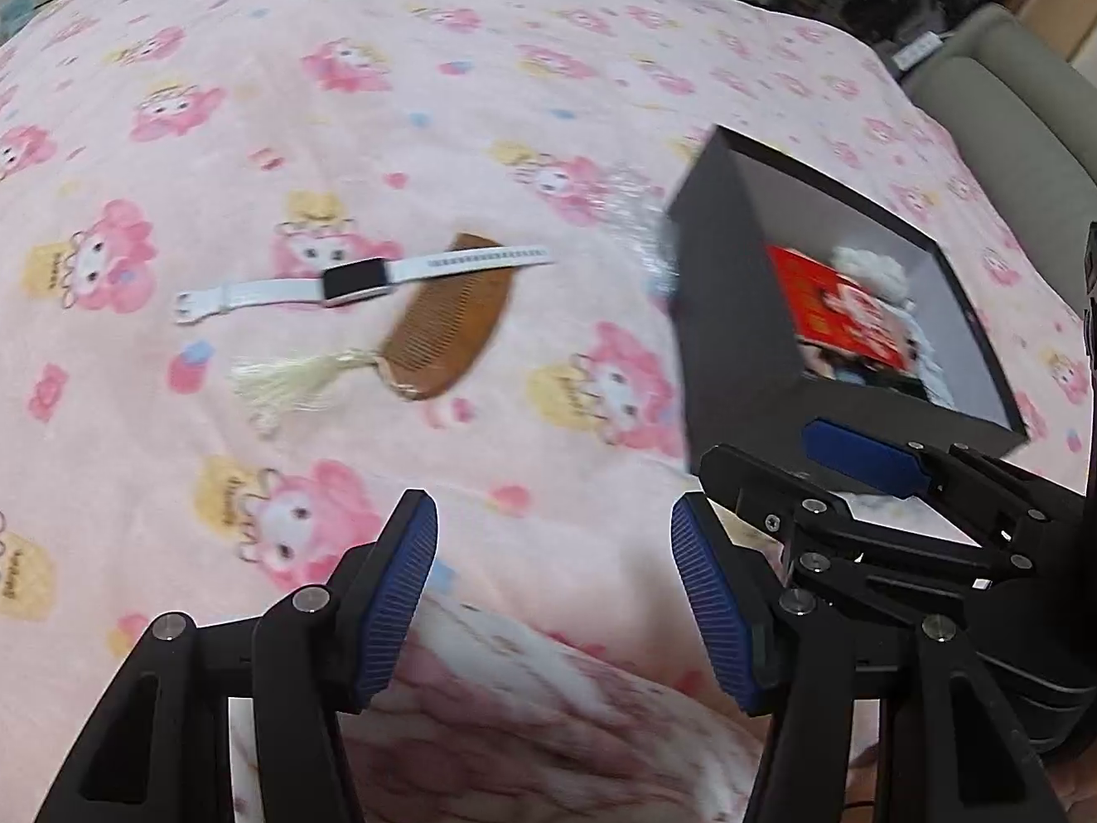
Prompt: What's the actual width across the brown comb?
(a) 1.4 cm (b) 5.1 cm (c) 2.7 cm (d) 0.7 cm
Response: (b)

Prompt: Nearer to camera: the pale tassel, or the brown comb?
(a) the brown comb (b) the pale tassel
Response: (b)

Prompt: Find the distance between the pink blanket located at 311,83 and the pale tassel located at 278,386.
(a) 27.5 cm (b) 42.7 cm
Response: (a)

